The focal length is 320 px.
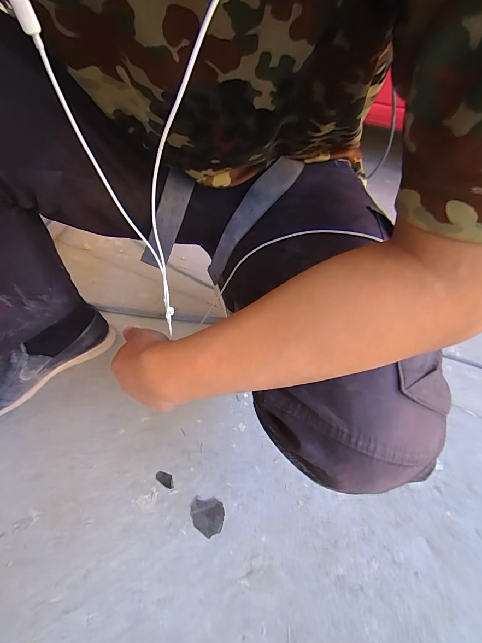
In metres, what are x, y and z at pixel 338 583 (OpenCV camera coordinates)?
(0.119, 0.320, 0.394)

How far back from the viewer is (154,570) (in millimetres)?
393

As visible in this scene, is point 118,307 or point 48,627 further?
point 118,307

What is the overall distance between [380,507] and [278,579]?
17.2 centimetres

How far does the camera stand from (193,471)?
47.4cm

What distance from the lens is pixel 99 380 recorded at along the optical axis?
0.565 m

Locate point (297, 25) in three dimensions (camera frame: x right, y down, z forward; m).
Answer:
(0.033, -0.172, 0.187)

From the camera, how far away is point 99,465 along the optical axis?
1.547 feet

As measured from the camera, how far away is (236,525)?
0.431 meters

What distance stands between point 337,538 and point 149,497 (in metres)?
0.259

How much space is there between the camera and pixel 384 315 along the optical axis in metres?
0.190

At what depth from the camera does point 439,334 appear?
194mm

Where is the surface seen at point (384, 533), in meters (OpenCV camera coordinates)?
(0.194, 0.286, 0.433)

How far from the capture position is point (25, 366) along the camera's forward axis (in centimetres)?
50.3

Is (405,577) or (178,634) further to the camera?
(405,577)

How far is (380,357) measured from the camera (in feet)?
0.682

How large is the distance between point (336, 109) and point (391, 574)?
0.523m

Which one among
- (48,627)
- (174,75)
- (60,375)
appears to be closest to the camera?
(174,75)

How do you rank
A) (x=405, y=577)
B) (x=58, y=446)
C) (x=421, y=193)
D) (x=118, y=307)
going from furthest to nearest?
1. (x=118, y=307)
2. (x=58, y=446)
3. (x=405, y=577)
4. (x=421, y=193)

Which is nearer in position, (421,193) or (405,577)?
(421,193)

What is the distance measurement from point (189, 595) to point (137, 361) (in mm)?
301

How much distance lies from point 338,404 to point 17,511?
0.449 m

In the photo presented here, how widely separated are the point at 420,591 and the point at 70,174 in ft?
1.983
